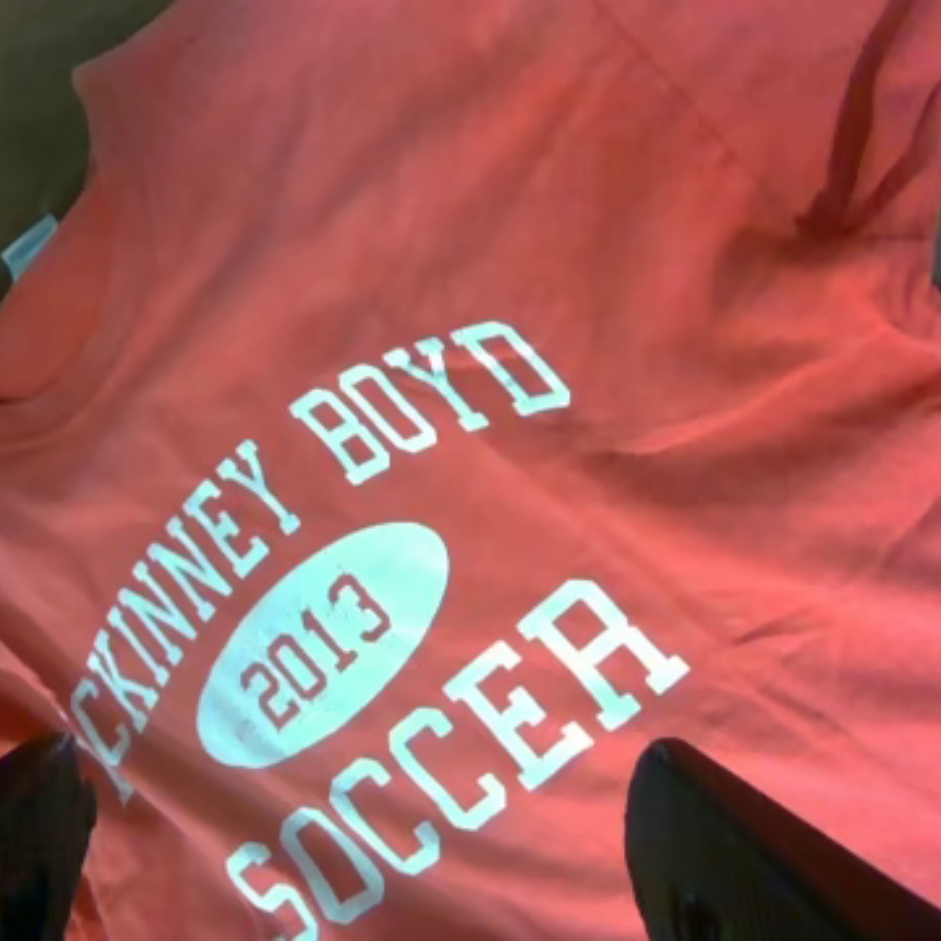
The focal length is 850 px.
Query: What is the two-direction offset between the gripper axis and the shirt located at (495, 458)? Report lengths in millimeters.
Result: It's 49 mm right and 53 mm down.
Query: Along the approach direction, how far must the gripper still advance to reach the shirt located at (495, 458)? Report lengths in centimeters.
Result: 20.8 cm forward.
